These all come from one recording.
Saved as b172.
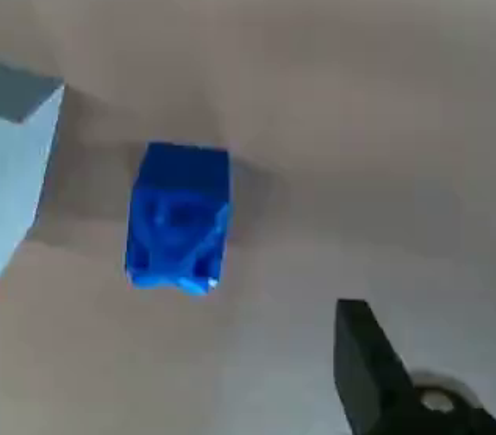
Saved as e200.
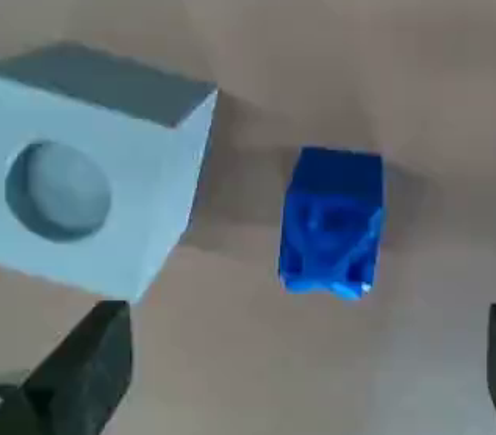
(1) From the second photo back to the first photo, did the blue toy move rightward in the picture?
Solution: no
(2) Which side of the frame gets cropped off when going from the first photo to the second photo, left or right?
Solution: right
